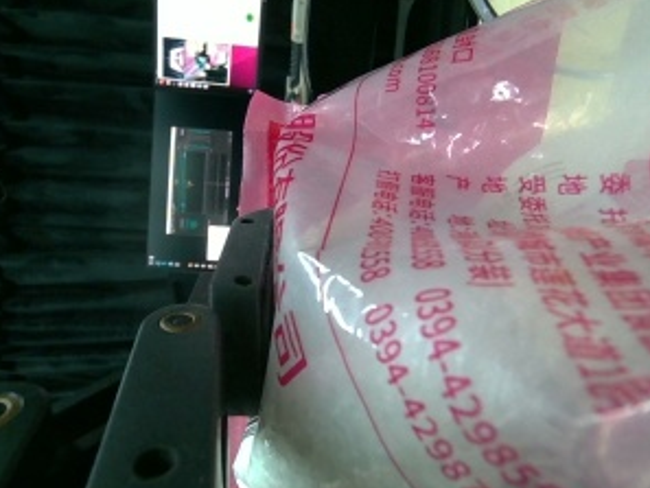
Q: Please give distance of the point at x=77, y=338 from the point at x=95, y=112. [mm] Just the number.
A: 893
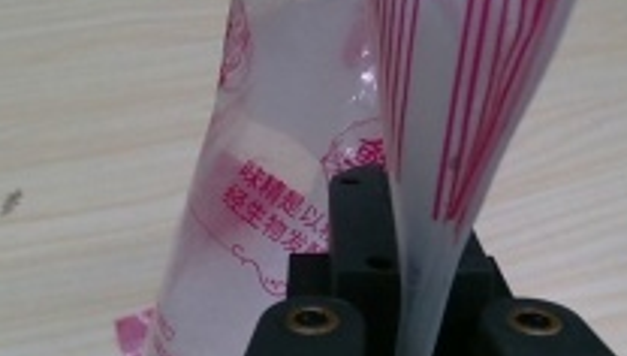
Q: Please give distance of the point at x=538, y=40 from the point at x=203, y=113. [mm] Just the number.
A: 270
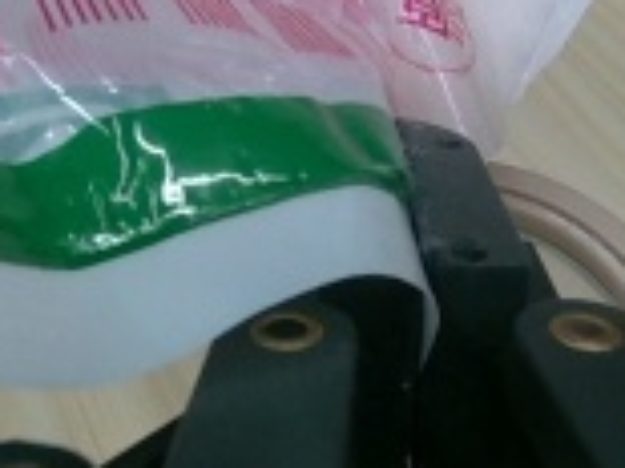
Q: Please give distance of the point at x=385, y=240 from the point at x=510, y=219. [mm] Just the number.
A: 15
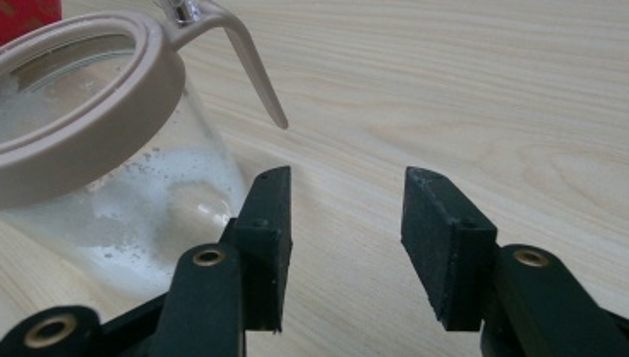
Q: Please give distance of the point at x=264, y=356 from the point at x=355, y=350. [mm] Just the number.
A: 34
